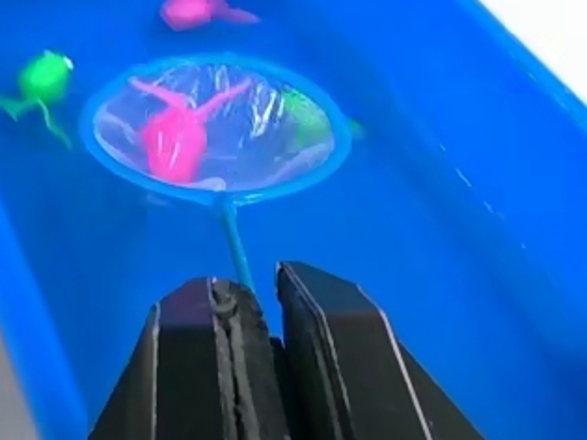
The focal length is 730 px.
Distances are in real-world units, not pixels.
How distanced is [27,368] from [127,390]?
0.08 metres

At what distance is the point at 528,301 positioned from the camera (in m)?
0.26

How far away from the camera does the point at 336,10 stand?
321 mm

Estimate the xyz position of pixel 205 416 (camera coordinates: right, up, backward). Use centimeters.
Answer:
(-0.8, -1.7, -6.2)

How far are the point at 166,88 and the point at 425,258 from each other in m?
0.11

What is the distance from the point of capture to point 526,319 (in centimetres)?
26.0

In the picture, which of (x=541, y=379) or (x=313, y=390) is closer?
(x=313, y=390)

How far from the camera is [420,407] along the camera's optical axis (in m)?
0.07

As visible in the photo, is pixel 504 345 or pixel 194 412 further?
pixel 504 345

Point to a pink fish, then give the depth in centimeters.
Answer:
(168, 138), 22.4 centimeters

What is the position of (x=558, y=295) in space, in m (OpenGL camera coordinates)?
(0.090, -0.026, -0.260)

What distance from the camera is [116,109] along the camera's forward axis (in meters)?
0.24

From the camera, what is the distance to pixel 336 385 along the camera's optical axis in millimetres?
66

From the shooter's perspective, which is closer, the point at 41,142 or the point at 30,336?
the point at 30,336

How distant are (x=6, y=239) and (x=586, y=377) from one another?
0.19 m

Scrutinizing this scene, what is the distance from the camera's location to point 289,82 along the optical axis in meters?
0.26

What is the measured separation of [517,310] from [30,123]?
18.0 cm

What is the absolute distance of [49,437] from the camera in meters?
0.13
